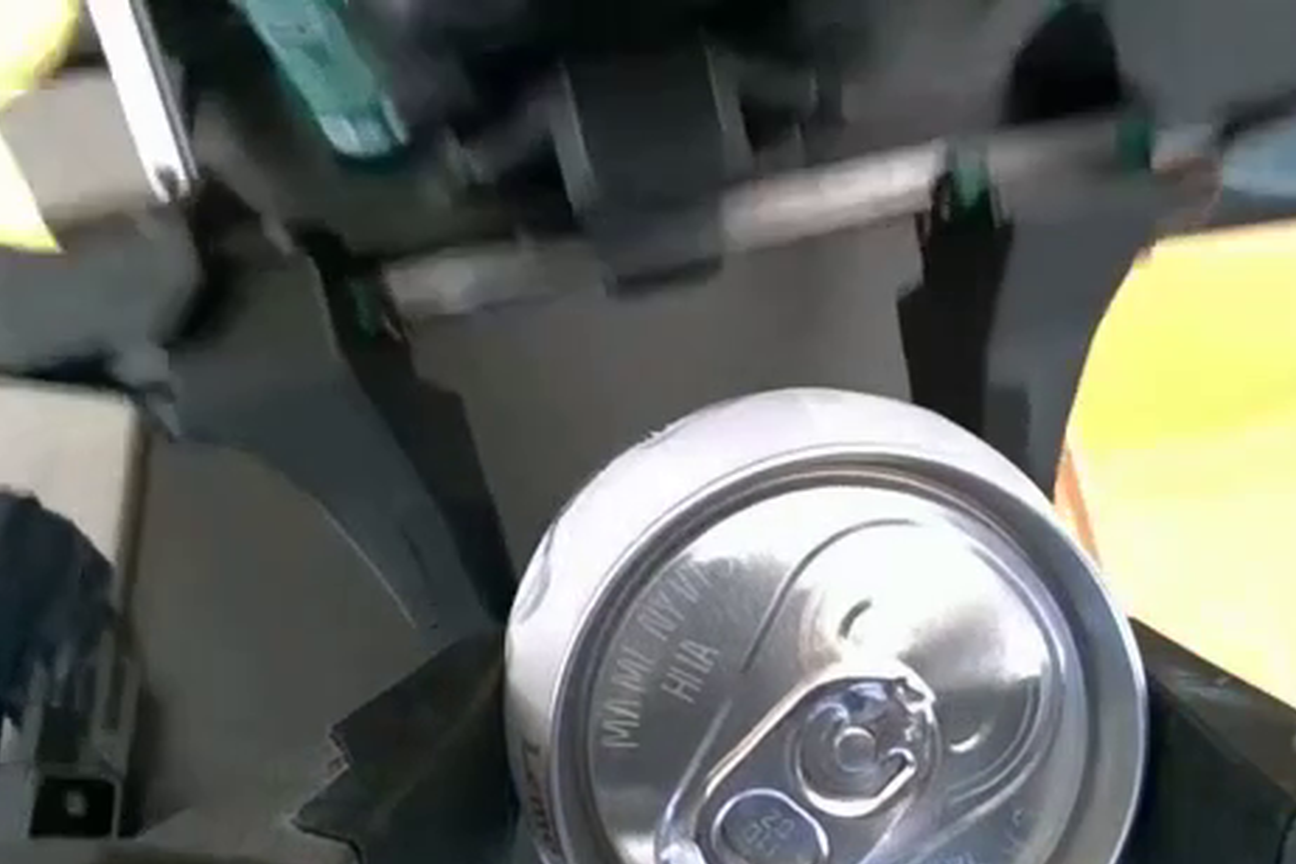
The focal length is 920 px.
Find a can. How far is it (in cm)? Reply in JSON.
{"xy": [826, 713], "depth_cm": 8.7}
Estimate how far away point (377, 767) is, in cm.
7.0
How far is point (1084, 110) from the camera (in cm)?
12.0
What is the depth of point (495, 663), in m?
0.092
